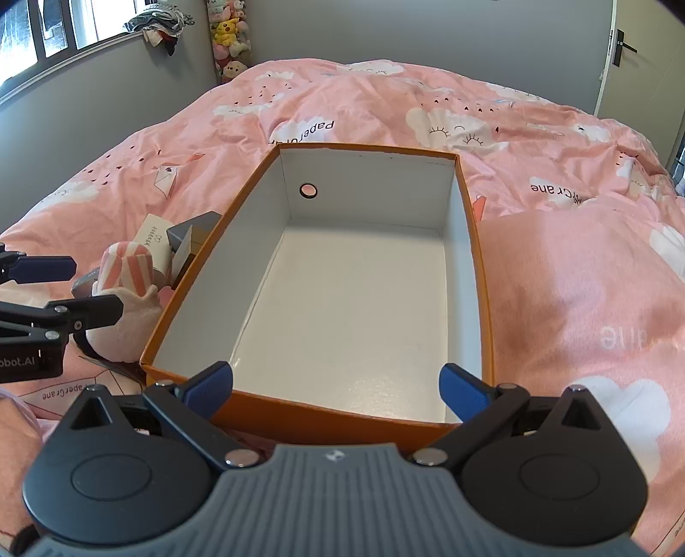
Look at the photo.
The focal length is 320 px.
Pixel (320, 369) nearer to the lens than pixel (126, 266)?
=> No
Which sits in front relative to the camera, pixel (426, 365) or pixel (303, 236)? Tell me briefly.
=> It's pixel (426, 365).
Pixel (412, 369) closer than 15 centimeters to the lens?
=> No
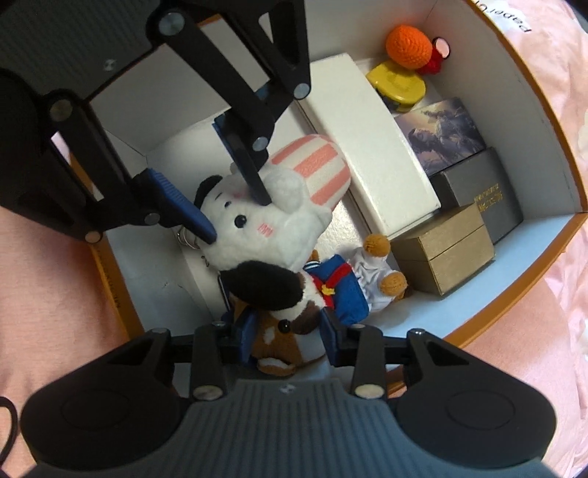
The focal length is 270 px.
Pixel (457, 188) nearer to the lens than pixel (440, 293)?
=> No
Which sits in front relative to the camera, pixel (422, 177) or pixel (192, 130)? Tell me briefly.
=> It's pixel (422, 177).
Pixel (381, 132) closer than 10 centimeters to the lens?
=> No
